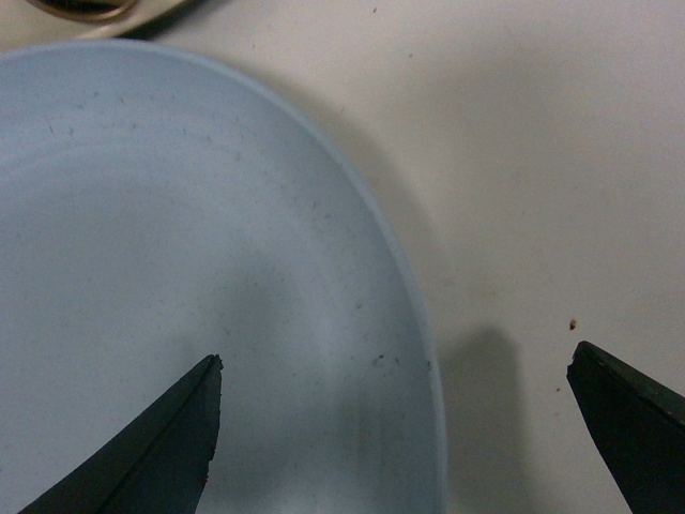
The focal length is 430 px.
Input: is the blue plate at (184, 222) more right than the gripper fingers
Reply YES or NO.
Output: NO
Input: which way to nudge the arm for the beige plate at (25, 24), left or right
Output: left
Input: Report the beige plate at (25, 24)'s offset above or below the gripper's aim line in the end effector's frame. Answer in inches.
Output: up: 2.7 in
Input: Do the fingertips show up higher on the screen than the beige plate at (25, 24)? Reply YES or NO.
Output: NO
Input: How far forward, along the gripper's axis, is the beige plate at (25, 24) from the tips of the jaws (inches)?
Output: 3.1 in
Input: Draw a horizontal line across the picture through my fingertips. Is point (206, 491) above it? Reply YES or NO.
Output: NO
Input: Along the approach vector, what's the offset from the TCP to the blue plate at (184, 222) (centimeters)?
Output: 4.7 cm
